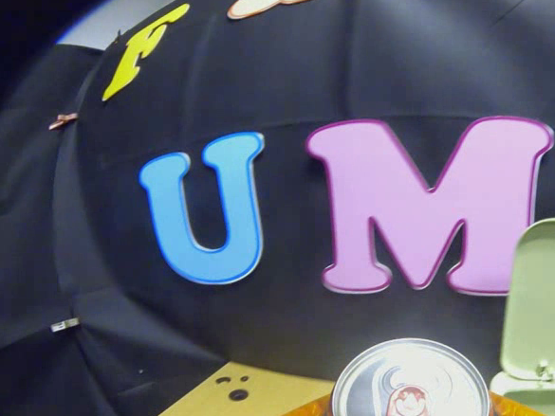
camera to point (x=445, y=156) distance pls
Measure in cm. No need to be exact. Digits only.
37
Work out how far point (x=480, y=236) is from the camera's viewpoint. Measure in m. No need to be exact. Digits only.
0.36
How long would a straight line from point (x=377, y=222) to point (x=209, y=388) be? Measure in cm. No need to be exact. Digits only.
67
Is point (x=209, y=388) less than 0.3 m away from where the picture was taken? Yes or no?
No.
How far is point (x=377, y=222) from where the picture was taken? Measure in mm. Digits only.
434
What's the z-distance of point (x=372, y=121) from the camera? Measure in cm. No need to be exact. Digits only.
41
